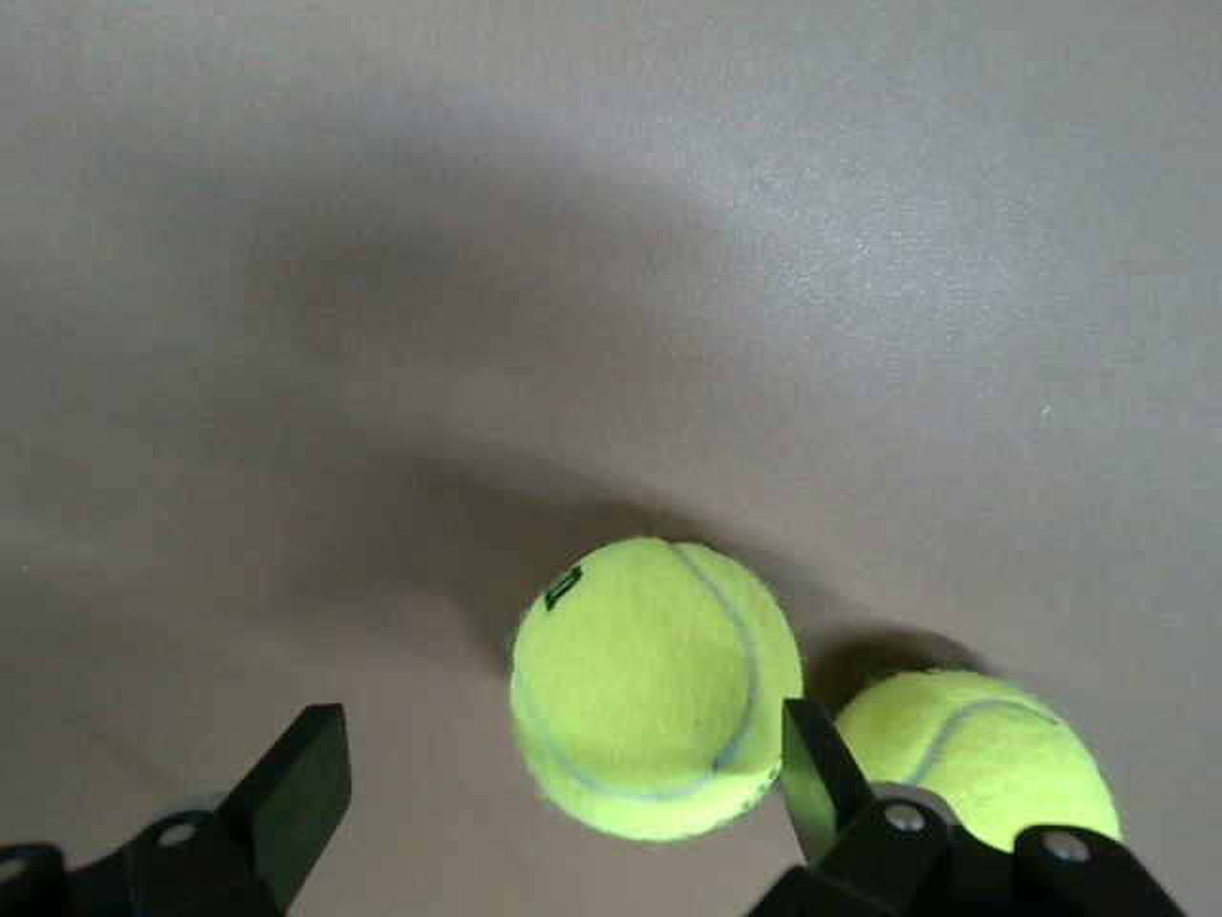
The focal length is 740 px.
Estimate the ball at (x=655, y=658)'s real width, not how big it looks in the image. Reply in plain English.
From the image, the width of the ball at (x=655, y=658) is estimated at 5.5 centimetres.
